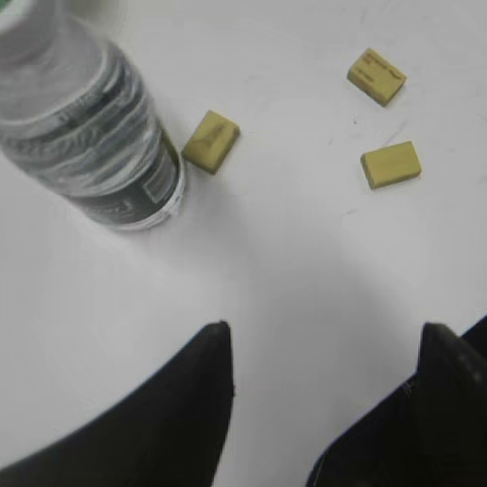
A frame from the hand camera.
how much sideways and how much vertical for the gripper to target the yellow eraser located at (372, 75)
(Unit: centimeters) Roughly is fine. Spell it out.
right: three centimetres and up: five centimetres
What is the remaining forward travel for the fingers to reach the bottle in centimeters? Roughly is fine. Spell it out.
seven centimetres
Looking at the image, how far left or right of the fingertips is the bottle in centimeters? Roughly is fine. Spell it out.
left: eight centimetres
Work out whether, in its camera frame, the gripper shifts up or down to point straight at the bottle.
up
